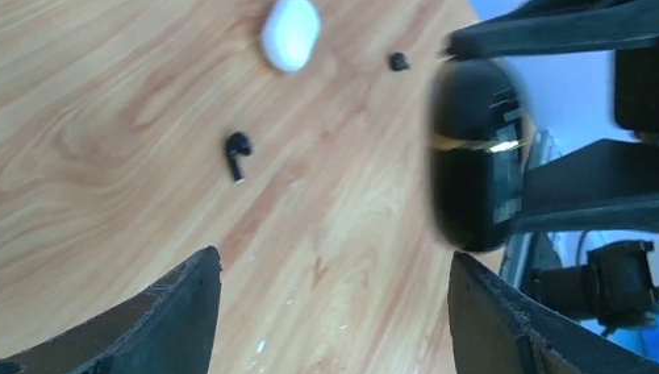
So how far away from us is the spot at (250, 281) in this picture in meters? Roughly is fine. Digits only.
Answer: 0.35
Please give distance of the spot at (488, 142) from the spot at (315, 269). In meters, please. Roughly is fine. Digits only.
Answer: 0.29
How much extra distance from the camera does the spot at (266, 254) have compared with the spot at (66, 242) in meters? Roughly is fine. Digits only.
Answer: 0.09
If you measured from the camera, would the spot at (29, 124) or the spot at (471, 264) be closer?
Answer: spot at (471, 264)
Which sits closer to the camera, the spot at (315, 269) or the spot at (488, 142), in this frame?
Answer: spot at (488, 142)
